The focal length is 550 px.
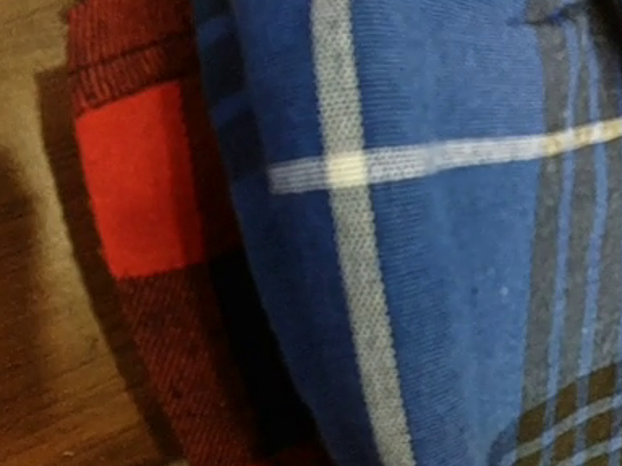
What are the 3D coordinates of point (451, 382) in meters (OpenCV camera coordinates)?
(0.016, 0.018, 0.061)

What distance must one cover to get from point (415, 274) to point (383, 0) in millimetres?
29

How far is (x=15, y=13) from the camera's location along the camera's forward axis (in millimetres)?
91

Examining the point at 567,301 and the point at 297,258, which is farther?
the point at 567,301

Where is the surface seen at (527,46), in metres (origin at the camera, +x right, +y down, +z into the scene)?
(0.029, -0.025, 0.066)

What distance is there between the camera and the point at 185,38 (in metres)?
0.074

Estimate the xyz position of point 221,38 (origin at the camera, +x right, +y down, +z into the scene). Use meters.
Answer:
(-0.012, -0.024, 0.064)

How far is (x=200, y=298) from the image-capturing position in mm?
79

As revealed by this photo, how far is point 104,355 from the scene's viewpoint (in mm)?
103

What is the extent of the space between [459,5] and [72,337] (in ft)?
0.295

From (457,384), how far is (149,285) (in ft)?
0.147

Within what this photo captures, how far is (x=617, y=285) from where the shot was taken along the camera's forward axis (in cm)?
8.6

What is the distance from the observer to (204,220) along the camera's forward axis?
3.04 inches

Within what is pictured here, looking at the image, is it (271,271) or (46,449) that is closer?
(271,271)

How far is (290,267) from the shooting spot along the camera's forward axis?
0.205 feet

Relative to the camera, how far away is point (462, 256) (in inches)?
2.53

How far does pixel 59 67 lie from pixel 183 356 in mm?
61

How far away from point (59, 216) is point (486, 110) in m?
0.079

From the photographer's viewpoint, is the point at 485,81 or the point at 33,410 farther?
the point at 33,410

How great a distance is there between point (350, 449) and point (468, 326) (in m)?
0.022

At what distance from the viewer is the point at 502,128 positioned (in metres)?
0.066
